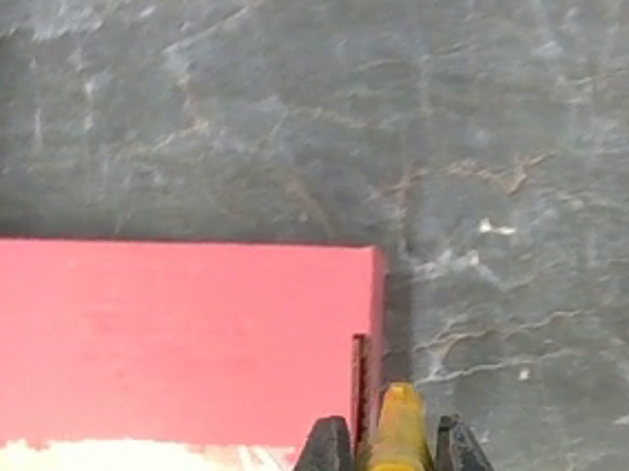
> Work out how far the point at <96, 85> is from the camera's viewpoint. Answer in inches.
It's roughly 10.4 in from the lens.
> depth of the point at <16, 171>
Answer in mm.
It's about 265 mm away.
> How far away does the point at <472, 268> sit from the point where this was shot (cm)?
I'd estimate 24.1 cm.
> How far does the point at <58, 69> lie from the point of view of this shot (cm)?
Its depth is about 26.7 cm.
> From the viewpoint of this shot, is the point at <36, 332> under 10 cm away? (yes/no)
No.
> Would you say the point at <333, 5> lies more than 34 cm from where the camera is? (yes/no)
No.
